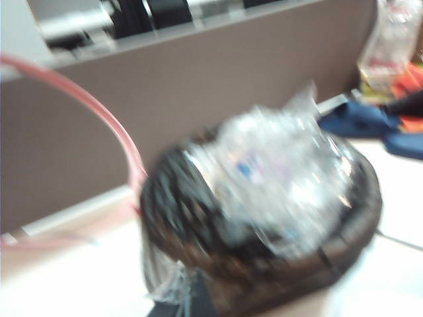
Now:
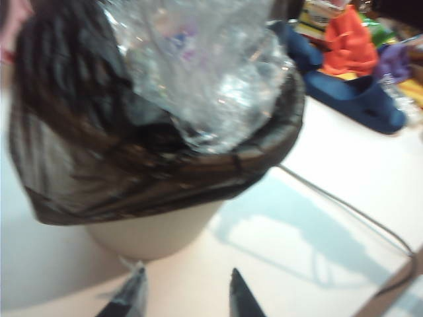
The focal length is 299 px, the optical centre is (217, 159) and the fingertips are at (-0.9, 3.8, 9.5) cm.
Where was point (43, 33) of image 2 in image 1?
[156, 190]
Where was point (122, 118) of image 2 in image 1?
[219, 243]
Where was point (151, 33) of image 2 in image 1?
[227, 170]
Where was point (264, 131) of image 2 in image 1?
[345, 220]
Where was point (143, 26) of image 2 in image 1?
[220, 166]
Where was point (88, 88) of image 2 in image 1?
[191, 223]
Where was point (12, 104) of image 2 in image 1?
[143, 245]
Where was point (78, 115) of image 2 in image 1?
[188, 246]
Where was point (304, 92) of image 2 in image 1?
[375, 173]
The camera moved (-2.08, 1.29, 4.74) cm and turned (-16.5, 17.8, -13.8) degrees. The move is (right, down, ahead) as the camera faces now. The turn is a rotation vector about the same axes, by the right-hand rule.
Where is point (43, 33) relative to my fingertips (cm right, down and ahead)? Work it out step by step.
Match in image 1: (156, 190)
Lens distortion: small
With the camera's turn undone = (156, 190) rotated by (16.5, -17.8, 13.8) degrees = (51, 71)
Parallax in y = 71 − 33 = 38 px
Pixels from centre = 71 − 159 = -88 px
Depth = (focal length × move down − pixels from centre × move ahead) ÷ parallax = (299 × 1.29 − (-88) × 4.74) ÷ 38 = (385.71 − (-417.12)) ÷ 38 = 802.83 ÷ 38 = 21.1 cm
Right of the camera ≈ -12.1 cm
Down from the camera ≈ -8.9 cm
Offset = (right, down, depth) − fingertips = (-12.1, -8.9, 21.1) − (-0.9, 3.8, 9.5) = (-11.2, -12.7, 11.6) cm
Is that point where the fingertips would close? no
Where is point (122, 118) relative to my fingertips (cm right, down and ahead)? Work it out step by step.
Match in image 1: (219, 243)
Lens distortion: small
With the camera's turn undone = (219, 243) rotated by (16.5, -17.8, 13.8) degrees = (115, 144)
Parallax in y = 144 − 118 = 26 px
Pixels from centre = 144 − 159 = -15 px
Depth = (focal length × move down − pixels from centre × move ahead) ÷ parallax = (299 × 1.29 − (-15) × 4.74) ÷ 26 = (385.71 − (-71.1)) ÷ 26 = 456.81 ÷ 26 = 17.6 cm
Right of the camera = (x − centre x) × depth ÷ focal length = (122 − 217) × 17.6 ÷ 299 = -5.6 cm
Down from the camera = (y − centre y) × depth ÷ focal length = (118 − 159) × 17.6 ÷ 299 = -2.4 cm
Offset = (right, down, depth) − fingertips = (-5.6, -2.4, 17.6) − (-0.9, 3.8, 9.5) = (-4.7, -6.2, 8.1) cm
Is that point where the fingertips would close? no
